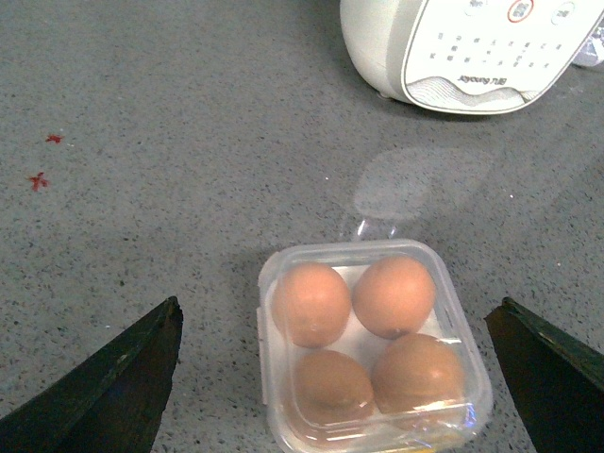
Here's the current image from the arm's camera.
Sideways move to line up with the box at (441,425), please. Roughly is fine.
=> right 5 centimeters
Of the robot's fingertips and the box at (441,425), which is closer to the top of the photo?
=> the robot's fingertips
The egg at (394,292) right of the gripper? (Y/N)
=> Y
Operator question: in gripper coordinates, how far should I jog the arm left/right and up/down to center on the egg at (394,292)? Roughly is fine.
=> right 4 centimeters; down 5 centimeters
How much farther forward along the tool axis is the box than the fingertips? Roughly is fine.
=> around 2 centimeters
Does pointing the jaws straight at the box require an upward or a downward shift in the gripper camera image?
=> down
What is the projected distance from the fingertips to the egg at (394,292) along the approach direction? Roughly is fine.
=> around 7 centimeters
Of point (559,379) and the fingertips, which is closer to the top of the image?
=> the fingertips
